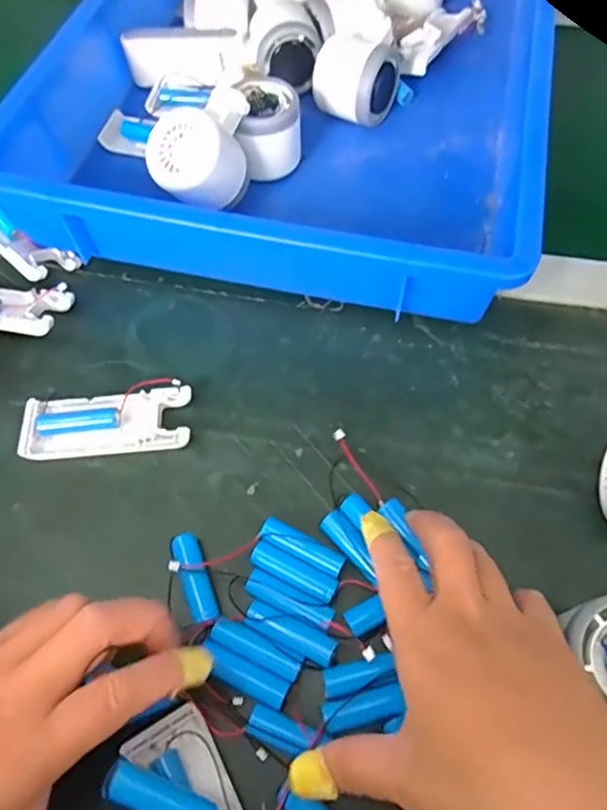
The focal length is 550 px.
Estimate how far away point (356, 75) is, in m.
0.429
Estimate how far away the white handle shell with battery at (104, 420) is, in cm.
35.6
